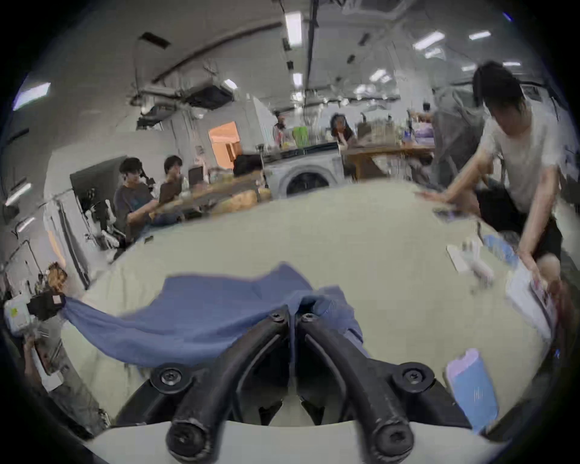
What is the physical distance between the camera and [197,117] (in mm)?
4681

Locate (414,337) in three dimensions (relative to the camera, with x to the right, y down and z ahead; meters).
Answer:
(0.179, 0.152, 0.174)

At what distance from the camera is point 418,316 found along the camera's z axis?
0.650 feet

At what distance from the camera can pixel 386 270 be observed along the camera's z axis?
301mm

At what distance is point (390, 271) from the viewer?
297mm

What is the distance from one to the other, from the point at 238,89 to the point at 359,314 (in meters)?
6.879

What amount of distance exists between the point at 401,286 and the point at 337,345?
0.866 feet

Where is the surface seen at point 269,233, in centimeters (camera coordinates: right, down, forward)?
(-6.8, 0.3, 54.8)

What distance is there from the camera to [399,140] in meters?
1.030

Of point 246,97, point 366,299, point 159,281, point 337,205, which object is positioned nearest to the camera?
point 366,299

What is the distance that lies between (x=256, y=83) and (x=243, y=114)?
4.234 ft

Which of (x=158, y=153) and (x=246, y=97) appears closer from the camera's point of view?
(x=158, y=153)

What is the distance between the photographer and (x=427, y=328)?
17.5cm

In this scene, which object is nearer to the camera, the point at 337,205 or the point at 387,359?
the point at 387,359

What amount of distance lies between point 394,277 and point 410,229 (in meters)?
0.190

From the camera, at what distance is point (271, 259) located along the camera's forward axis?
42.1 centimetres

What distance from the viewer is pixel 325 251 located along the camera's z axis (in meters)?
0.404

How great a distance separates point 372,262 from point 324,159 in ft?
3.254

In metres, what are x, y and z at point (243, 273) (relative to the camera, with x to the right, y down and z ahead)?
(-0.112, 0.098, 0.392)

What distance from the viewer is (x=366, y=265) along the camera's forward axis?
1.087 feet

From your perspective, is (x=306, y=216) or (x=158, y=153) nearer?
(x=306, y=216)

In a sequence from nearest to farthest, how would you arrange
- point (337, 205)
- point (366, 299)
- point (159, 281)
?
point (366, 299) < point (159, 281) < point (337, 205)

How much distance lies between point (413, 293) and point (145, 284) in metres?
0.732
